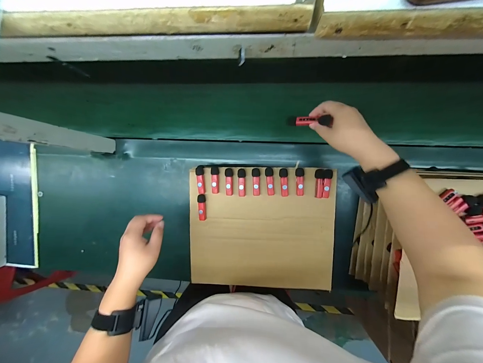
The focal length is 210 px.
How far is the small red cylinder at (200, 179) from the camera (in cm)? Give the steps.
Edge pixels: (199, 165), (201, 194)
Physical size parallel to the image plane ≈ 6.9 cm
Apparent size = √((201 - 199)² + (194 - 165)²) = 29 px
Distance from the camera = focal length · physical size / apparent size = 210 · 6.9 / 29 = 50.0 cm
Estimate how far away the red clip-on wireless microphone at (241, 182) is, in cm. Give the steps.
Edge pixels: (241, 168), (241, 196)
Physical size parallel to the image plane ≈ 6.8 cm
Apparent size = 196 - 168 = 28 px
Distance from the camera = focal length · physical size / apparent size = 210 · 6.8 / 28 = 51.0 cm
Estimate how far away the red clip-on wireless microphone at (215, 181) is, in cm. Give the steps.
Edge pixels: (215, 166), (215, 193)
Physical size parallel to the image plane ≈ 6.7 cm
Apparent size = 193 - 166 = 27 px
Distance from the camera = focal length · physical size / apparent size = 210 · 6.7 / 27 = 52.1 cm
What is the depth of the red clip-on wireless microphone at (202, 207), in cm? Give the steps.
Edge pixels: (201, 194), (202, 220)
Physical size parallel to the image plane ≈ 6.6 cm
Apparent size = √((202 - 201)² + (220 - 194)²) = 26 px
Distance from the camera = focal length · physical size / apparent size = 210 · 6.6 / 26 = 53.3 cm
